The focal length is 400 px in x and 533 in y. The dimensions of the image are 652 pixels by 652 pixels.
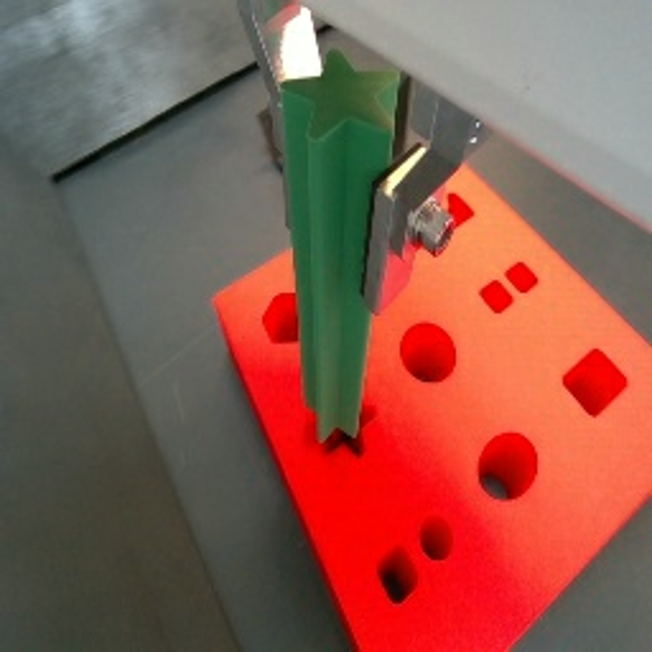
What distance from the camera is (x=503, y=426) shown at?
234mm

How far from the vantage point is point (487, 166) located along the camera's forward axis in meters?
0.417

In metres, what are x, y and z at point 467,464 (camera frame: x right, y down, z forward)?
(0.084, 0.058, 0.225)

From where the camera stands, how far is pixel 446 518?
0.212m

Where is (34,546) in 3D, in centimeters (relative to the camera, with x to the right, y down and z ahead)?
(-14.0, 8.0, 19.4)

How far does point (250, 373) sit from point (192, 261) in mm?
157

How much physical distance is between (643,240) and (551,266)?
149 millimetres

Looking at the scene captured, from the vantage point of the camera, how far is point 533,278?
28.5 cm

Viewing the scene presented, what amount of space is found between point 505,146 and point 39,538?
1.552 feet

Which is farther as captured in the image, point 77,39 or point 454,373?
point 77,39

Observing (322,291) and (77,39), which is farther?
(77,39)

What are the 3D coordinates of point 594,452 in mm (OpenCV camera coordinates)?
(156, 52, 223)

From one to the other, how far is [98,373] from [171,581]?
0.439 feet

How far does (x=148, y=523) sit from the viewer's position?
243 mm

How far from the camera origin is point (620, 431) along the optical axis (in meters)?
0.228

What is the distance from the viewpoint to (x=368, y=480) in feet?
0.736

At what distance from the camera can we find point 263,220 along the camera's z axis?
39.8cm

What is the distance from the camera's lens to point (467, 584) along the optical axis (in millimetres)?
197

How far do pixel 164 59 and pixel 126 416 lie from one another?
0.355 metres

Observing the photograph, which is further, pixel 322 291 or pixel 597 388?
pixel 597 388

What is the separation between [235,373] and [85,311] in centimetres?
13.4

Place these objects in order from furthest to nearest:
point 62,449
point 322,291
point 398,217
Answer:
1. point 62,449
2. point 322,291
3. point 398,217

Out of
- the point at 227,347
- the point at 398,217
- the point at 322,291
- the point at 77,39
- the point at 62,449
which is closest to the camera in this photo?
the point at 398,217
